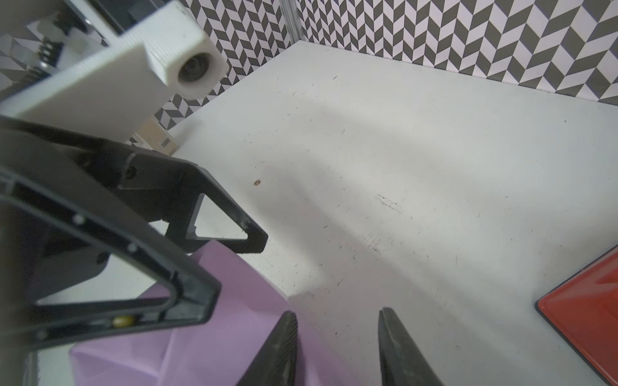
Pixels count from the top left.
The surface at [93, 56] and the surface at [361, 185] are 0.255 meters apart.
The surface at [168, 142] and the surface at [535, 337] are 0.585 meters apart.
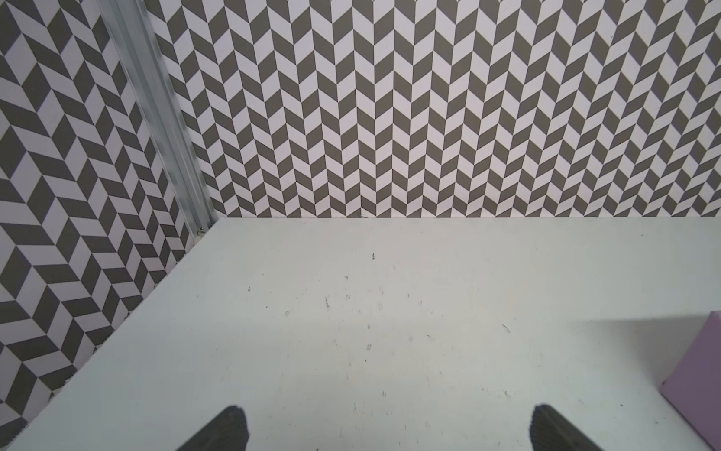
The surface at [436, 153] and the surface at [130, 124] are 0.408 meters apart.
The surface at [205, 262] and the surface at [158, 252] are 0.084 meters apart.
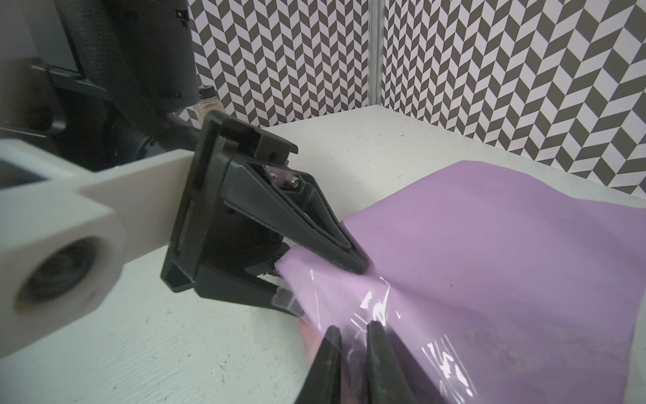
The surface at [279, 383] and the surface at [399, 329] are 0.113 meters apart.
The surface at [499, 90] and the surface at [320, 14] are 0.456 meters apart.
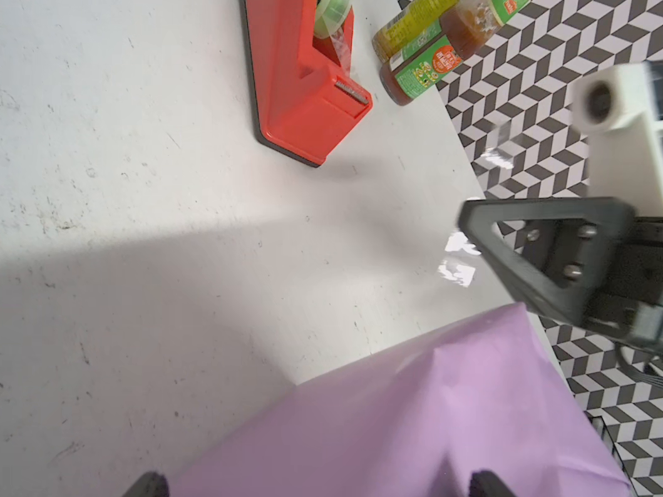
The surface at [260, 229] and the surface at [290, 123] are 0.072 meters apart.
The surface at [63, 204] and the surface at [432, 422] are 0.176 meters apart.
